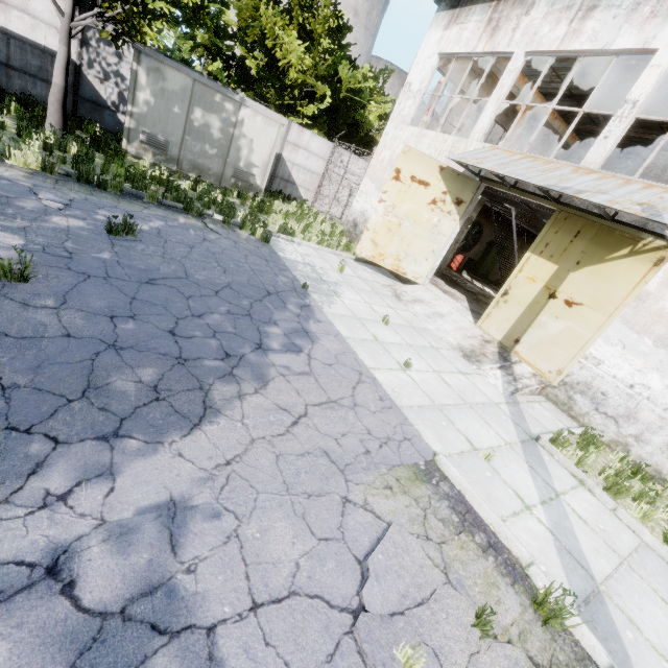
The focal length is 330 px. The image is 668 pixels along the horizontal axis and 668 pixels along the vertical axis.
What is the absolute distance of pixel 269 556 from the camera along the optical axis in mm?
2748

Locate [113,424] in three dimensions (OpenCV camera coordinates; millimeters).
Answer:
(-2090, 855, 3162)

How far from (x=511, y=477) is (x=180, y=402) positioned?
4.90 m

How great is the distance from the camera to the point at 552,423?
7.66 metres

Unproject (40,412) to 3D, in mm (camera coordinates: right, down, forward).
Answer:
(-2608, 700, 2965)

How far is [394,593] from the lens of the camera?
290cm

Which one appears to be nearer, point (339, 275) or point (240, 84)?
point (339, 275)

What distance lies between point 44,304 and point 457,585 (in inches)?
221

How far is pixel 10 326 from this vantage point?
363 centimetres

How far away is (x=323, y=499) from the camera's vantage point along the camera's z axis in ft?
11.2

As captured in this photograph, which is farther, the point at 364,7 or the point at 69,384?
the point at 364,7

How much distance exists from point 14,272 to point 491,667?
649cm

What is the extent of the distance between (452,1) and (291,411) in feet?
55.5

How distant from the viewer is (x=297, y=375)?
5.08 meters

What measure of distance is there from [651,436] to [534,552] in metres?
5.43

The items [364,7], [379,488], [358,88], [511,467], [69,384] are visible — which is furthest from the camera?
[364,7]

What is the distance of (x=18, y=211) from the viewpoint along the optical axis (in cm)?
574

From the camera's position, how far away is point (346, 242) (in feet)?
47.1

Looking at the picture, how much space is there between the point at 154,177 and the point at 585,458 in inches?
535

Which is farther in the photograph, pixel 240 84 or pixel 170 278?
pixel 240 84

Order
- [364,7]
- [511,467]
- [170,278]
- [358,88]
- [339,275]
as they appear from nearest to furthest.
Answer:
[511,467], [170,278], [339,275], [358,88], [364,7]

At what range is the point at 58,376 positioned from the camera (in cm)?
335

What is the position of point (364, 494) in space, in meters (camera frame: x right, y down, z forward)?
(0.34, 1.77, 3.70)
